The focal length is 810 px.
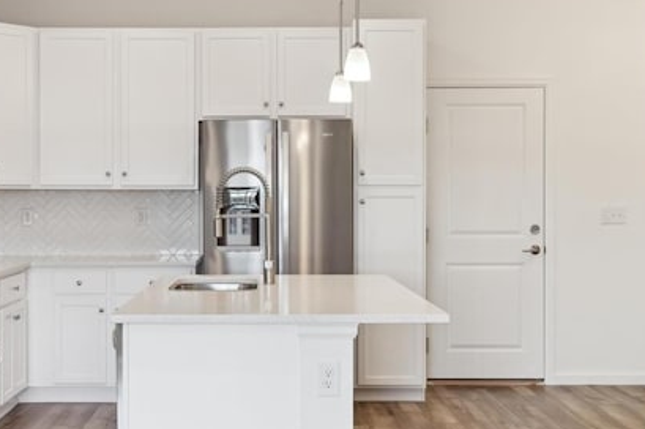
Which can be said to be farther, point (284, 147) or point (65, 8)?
point (65, 8)

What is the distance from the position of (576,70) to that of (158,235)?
3.08 m

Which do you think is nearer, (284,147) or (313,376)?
(313,376)

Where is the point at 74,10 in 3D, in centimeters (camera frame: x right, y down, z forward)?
(-170, -141, 548)

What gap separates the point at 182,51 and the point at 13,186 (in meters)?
1.38

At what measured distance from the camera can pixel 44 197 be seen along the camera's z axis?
542cm

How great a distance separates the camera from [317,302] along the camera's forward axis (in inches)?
116

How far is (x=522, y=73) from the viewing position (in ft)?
18.7

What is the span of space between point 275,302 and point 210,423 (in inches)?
19.4

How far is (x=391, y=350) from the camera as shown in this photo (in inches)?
203

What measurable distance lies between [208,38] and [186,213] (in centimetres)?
119

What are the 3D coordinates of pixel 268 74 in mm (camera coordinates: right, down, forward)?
(-343, -887, 5159)

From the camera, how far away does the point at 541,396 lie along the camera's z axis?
5383mm

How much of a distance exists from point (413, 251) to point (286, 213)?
877mm

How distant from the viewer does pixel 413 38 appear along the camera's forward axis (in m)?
5.18

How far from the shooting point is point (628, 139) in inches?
227

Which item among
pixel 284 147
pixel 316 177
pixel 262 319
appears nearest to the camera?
pixel 262 319

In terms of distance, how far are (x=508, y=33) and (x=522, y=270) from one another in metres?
1.63

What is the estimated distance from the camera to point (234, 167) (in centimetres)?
490

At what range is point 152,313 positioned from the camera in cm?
266

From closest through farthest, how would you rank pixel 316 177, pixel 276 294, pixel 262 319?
1. pixel 262 319
2. pixel 276 294
3. pixel 316 177

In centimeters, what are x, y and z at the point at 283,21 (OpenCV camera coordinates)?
(-27, -131, 553)

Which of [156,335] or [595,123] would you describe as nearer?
[156,335]
